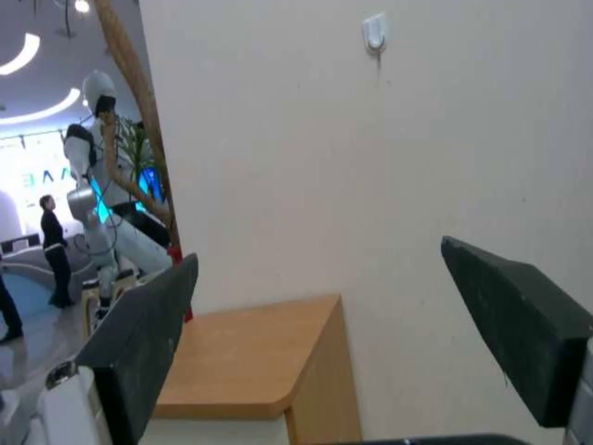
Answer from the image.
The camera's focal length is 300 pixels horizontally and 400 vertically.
Operator: Verify: pixel <244, 403> has smaller depth from the camera than pixel <212, 29>.
Robot: Yes
Operator: How far away does pixel <463, 409> sit from the point where this was shot?
Robot: Roughly 66.5 cm.
Operator: How far does pixel <244, 403> sit from pixel <402, 392>?
Robot: That's roughly 45.2 cm.
Operator: Pixel <167, 94> or pixel <378, 214>: which one is farther away from the camera?
Robot: That's pixel <167, 94>.
Operator: Tell me the distance from the camera to pixel <345, 109>.
Robot: Depth: 65.3 cm.
Operator: Find the distance between pixel <167, 94> and pixel <212, 29>.
Robot: 17.7 cm or so.
